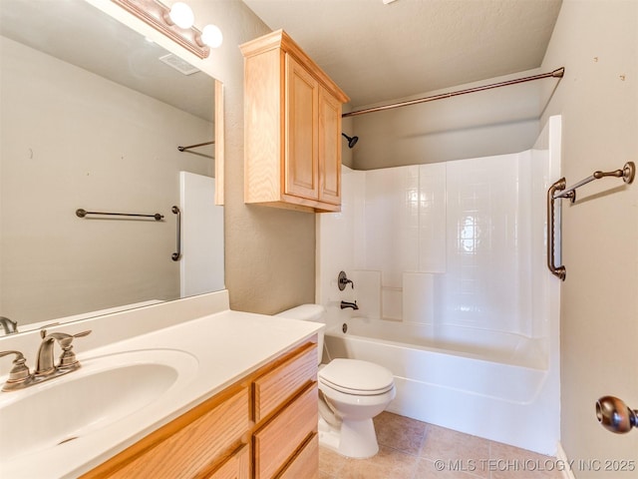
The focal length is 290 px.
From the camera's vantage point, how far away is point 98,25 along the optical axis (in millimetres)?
1024

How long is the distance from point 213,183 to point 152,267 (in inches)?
19.0

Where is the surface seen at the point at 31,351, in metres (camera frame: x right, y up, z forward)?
(-0.80, -0.31, 0.82)

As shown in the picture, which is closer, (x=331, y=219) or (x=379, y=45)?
(x=379, y=45)

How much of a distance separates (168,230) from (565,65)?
7.26 ft

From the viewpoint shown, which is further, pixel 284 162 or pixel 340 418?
pixel 340 418

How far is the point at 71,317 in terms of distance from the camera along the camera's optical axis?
3.02 feet

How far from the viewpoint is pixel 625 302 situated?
88cm

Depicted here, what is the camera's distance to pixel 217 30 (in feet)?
4.28

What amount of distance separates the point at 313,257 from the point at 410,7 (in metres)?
1.70

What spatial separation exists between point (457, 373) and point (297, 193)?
1485mm

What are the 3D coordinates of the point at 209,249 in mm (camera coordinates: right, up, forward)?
(-522, -50, 1407)

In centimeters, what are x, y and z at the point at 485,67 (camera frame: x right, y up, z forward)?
(133, 137, 235)

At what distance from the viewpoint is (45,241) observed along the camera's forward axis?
0.87m

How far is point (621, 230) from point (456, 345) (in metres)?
1.81

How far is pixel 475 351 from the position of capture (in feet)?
7.77

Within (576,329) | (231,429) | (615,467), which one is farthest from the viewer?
(576,329)

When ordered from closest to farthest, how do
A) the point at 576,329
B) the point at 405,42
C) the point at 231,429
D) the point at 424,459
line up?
the point at 231,429 → the point at 576,329 → the point at 424,459 → the point at 405,42

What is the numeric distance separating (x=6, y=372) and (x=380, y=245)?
2.53 m

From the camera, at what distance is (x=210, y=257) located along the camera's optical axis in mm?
1417

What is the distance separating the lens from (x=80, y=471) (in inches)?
18.5

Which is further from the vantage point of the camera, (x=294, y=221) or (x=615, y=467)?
(x=294, y=221)

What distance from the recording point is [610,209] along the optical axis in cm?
100
